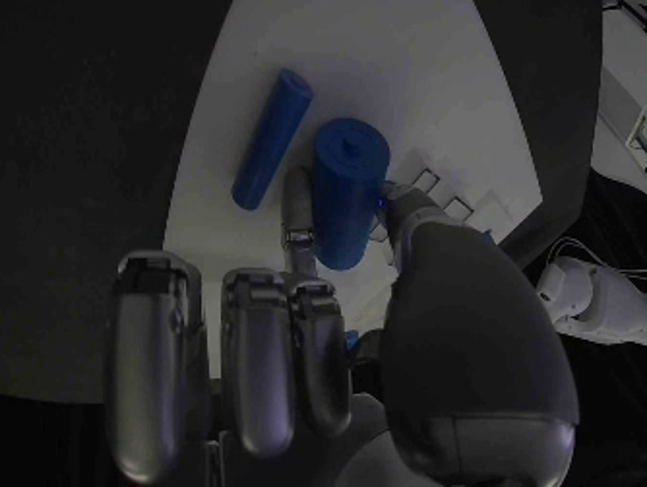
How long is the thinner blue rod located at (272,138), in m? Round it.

0.05

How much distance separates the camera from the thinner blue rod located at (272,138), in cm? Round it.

9

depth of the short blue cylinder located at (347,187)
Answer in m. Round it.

0.10

